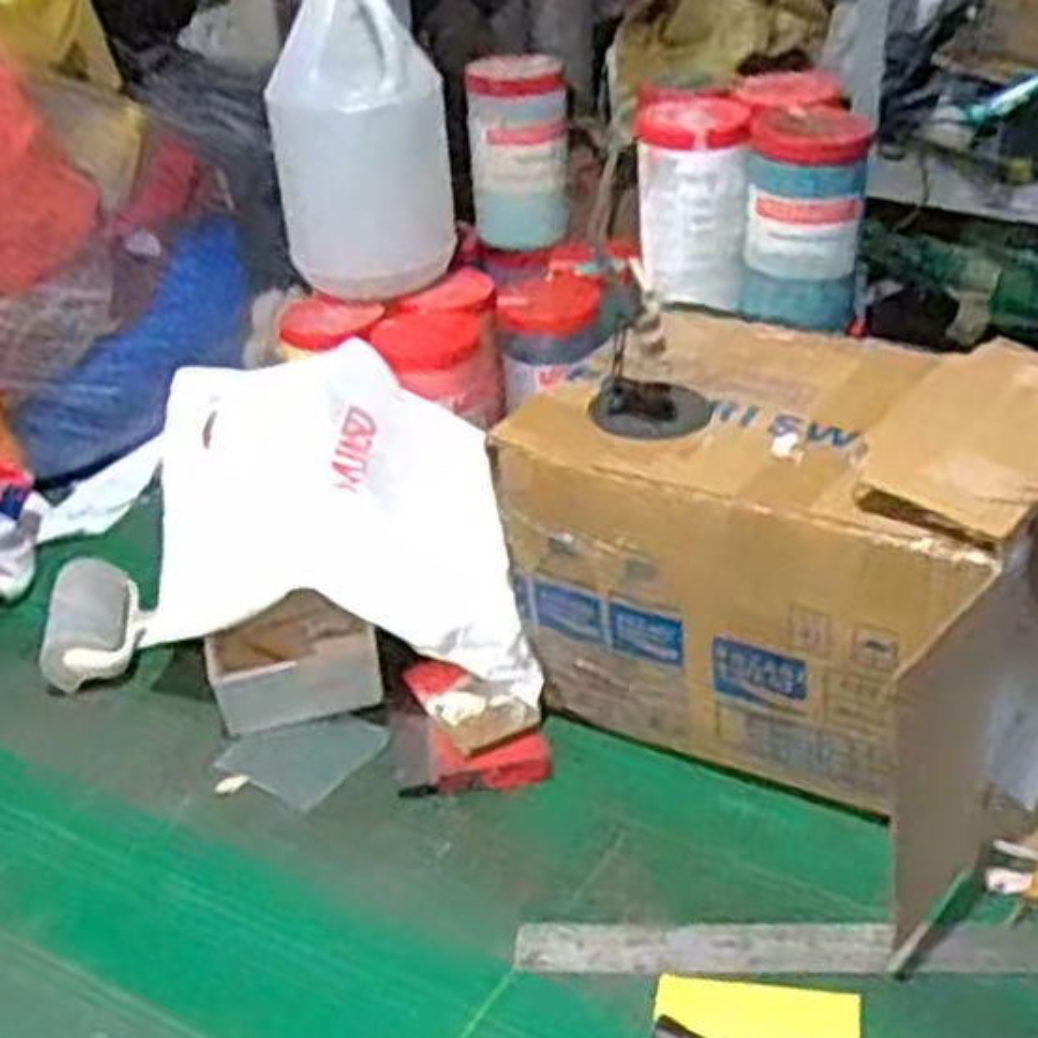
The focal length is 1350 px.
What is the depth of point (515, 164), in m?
1.270
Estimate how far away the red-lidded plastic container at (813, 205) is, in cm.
112.7
